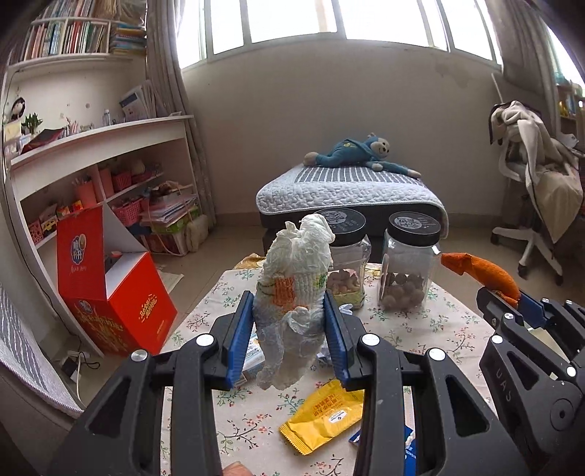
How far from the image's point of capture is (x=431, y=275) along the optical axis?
32.4 cm

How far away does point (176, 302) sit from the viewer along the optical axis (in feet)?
2.736

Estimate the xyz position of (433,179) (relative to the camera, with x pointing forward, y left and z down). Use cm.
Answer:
(103.0, -80.4, -34.7)

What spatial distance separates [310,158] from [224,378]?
905 mm

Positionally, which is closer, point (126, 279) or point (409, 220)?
point (409, 220)

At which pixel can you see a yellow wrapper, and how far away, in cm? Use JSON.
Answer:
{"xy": [324, 416], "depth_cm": 21.9}

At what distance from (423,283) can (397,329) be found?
0.294 feet

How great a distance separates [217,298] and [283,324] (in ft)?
1.282

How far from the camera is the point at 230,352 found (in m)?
0.072

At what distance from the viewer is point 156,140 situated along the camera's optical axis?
84.8 centimetres

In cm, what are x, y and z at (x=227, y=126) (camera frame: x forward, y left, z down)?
(112.0, 33.8, -65.2)

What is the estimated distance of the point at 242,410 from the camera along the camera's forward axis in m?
0.238

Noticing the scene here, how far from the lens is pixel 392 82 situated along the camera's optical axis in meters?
0.836

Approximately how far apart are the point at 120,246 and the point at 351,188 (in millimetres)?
775

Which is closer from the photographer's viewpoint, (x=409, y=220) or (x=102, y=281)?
(x=409, y=220)

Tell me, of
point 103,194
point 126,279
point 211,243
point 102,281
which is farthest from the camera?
point 211,243

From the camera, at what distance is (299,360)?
9.7 centimetres

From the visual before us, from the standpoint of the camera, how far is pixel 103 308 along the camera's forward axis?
440mm
